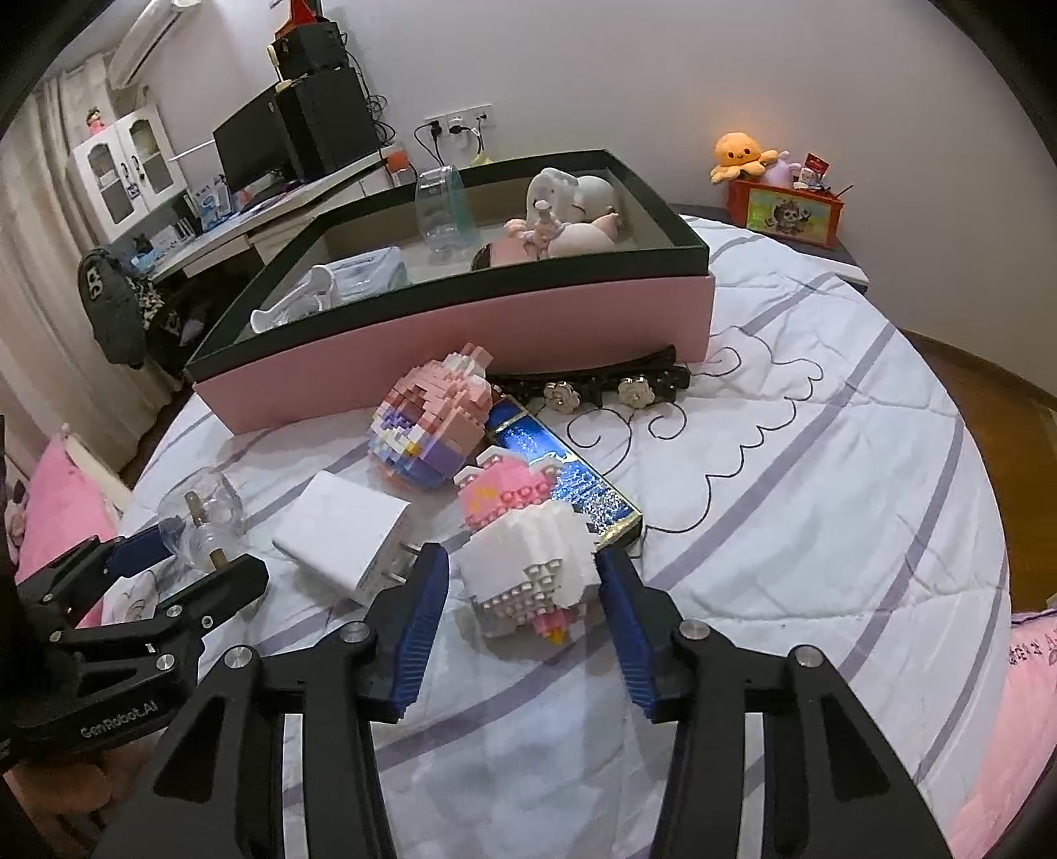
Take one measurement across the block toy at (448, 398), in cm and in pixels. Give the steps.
True size ≈ 6.2 cm
Endpoints: (392, 474), (485, 350)
Size in the image = sqrt((485 - 392)^2 + (474 - 350)^2) = 155 px
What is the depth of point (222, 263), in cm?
140.3
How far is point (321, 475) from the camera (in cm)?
15.2
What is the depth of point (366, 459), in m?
0.18
